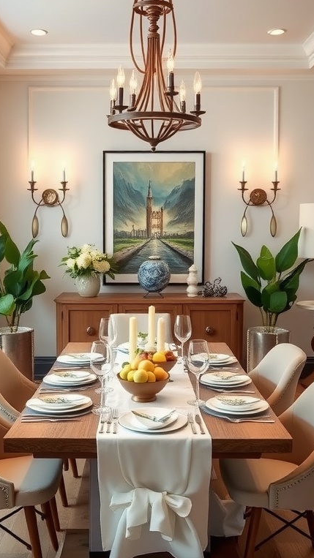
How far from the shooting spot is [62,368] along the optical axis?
2.95m

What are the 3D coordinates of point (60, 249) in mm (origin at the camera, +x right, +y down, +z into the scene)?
(-866, -262, 5223)

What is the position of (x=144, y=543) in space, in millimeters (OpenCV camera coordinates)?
(-46, 976, 2155)

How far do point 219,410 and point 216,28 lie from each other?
10.3 feet

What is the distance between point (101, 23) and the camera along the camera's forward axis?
4.16 m

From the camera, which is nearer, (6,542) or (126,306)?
(6,542)

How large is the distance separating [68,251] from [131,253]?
0.55m

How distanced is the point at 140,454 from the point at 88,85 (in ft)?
12.8

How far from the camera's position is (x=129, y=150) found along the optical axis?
5123mm

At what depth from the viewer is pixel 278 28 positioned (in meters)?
4.29

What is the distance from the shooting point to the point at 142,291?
5202 millimetres

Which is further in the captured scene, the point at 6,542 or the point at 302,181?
the point at 302,181

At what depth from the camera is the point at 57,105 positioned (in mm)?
5113

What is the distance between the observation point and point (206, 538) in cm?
211

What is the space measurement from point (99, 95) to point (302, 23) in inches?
71.3

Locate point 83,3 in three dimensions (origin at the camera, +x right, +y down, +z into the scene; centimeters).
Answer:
(-48, -179, 378)

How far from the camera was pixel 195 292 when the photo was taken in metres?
4.95

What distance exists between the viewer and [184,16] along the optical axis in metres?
4.04

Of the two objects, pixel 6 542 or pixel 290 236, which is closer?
pixel 6 542

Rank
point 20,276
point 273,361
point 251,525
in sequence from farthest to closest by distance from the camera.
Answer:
point 20,276 → point 273,361 → point 251,525

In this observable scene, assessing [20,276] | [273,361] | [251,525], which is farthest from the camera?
[20,276]

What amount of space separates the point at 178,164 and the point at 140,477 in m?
3.54

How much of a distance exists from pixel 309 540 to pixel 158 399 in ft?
3.28
